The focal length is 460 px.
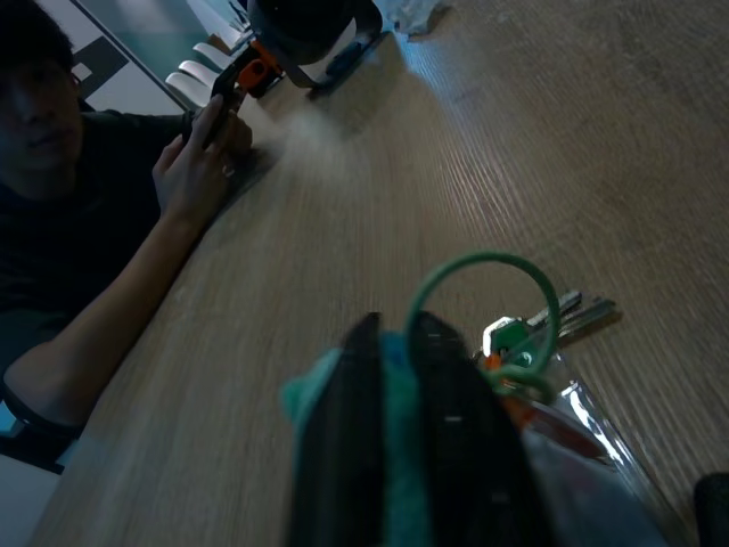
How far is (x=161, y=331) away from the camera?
1.738 feet

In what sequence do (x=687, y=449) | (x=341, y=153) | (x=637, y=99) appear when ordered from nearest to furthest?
(x=687, y=449) < (x=637, y=99) < (x=341, y=153)

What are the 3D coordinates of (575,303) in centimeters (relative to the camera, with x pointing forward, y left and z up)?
(18.2, -8.3, -1.3)

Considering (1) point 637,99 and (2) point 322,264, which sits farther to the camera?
(2) point 322,264

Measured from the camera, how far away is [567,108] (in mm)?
266

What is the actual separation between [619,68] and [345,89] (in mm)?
434

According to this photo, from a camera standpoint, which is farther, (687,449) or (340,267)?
(340,267)

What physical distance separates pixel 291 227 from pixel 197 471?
0.232m

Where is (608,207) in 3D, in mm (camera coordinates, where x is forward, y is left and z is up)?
(202, -107, 28)

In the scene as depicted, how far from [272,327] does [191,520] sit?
0.137 m

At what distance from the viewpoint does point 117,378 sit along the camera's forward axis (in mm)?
527

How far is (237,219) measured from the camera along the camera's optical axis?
0.600 metres

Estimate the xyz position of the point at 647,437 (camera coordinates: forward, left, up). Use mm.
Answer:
(139, -86, -51)

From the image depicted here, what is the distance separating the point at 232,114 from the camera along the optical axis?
62.5cm

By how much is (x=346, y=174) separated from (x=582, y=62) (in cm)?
21.8

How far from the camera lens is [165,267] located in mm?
555

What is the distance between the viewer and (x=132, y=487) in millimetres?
346

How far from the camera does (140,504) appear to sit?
32.3cm

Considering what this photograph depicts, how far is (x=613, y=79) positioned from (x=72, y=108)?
647 mm

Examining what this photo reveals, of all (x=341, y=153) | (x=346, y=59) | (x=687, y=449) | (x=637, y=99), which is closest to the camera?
(x=687, y=449)

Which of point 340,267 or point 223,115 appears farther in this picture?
point 223,115

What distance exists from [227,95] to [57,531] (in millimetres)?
520

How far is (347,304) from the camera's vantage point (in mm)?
299
